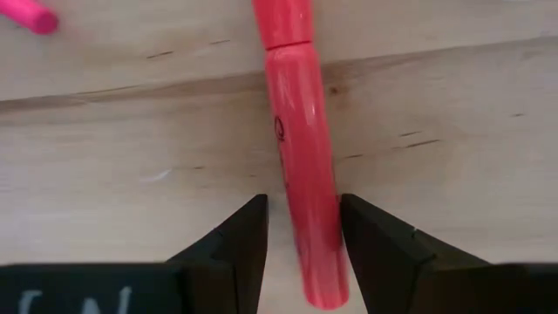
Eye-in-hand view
How far left or right of the fingertips is the red marker at [283, 16]? I need it in millimeters. Tell me briefly.
Maybe 9mm left.

What move in the gripper's own frame would carry the fingertips to the pink marker at [31, 16]? I need it in millimeters. Tell me briefly.
Estimate: 89mm left, 68mm up and 2mm forward.

I'd like the distance from the camera to the red marker at [283, 16]. I need it in millimeters. Tell me briefly.
80mm.

Before grasping, in my camera's picture, do I need to go up or down to point straight at the red marker at [283, 16]? Tell me briefly.
In the picture, up.

